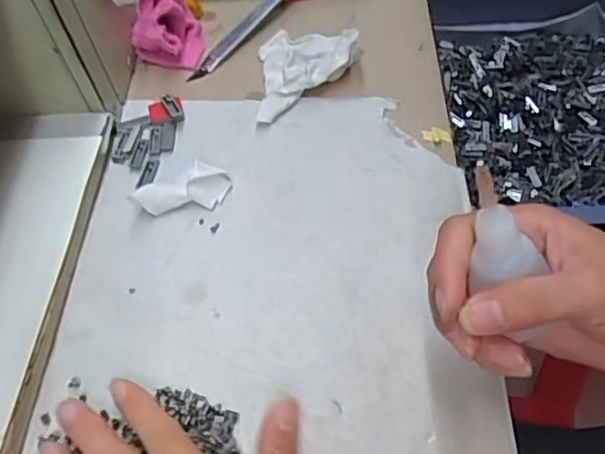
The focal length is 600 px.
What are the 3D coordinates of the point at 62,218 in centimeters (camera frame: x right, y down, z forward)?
(-13.3, -0.5, 34.0)

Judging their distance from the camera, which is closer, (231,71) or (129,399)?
(129,399)

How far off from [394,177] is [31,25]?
8.71 inches

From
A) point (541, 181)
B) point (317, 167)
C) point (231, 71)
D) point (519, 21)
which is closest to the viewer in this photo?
point (317, 167)

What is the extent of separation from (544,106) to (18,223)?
569 millimetres

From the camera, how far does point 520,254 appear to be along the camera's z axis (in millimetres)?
224

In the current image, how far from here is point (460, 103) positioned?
691 millimetres

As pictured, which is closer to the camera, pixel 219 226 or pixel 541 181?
pixel 219 226

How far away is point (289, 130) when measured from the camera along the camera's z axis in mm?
390

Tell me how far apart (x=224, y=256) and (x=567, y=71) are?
0.571 meters

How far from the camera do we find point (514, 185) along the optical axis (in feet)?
2.050

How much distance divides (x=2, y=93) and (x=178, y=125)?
0.105 metres

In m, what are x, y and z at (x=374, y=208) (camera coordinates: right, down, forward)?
(0.042, -0.011, 0.347)

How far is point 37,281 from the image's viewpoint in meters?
0.318

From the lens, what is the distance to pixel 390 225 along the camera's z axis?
342mm

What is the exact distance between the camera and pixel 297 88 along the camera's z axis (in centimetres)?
39.7

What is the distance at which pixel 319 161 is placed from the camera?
37.3cm

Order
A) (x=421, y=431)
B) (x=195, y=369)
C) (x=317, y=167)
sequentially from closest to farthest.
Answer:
(x=421, y=431) → (x=195, y=369) → (x=317, y=167)

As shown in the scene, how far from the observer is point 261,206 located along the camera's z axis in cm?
35.7

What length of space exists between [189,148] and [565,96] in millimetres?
493

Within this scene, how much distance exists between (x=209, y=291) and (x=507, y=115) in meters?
0.482

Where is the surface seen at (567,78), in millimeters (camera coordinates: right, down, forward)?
(321, -181, 708)

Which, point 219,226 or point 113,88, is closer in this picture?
point 219,226
